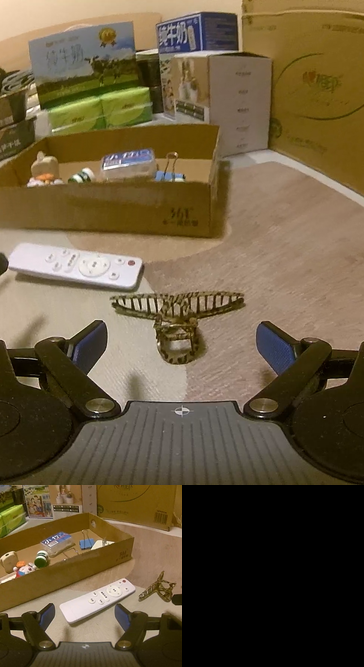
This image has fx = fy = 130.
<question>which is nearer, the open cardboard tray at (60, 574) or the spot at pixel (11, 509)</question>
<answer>open cardboard tray at (60, 574)</answer>
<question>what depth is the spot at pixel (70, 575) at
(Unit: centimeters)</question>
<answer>24.9</answer>
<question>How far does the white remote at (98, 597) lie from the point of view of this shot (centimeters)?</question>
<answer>22.4</answer>
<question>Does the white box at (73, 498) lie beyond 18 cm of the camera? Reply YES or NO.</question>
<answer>YES</answer>
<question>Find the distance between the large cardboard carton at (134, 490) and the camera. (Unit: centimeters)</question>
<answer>39.8</answer>
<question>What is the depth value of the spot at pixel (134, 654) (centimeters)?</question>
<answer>5.4</answer>
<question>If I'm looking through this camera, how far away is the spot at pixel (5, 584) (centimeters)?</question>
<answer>18.3</answer>
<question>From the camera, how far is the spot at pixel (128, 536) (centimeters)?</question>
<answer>29.1</answer>
